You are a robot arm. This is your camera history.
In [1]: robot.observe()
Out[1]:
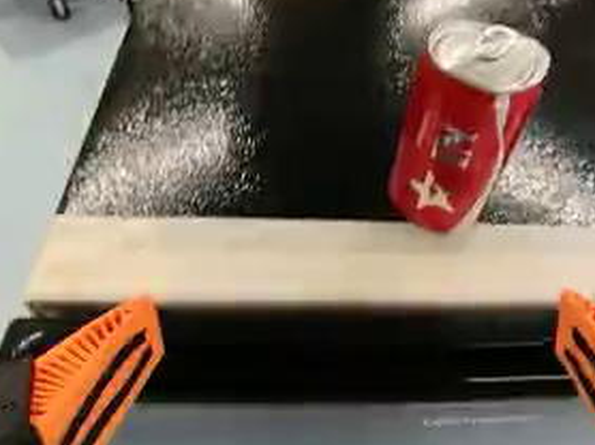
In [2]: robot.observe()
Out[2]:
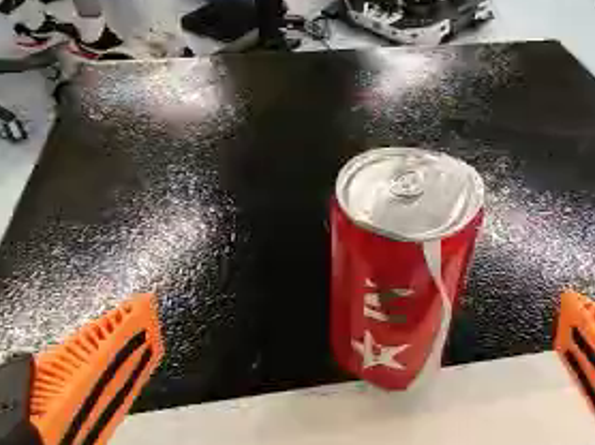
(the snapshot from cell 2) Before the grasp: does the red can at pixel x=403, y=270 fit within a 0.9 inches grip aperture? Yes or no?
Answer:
no
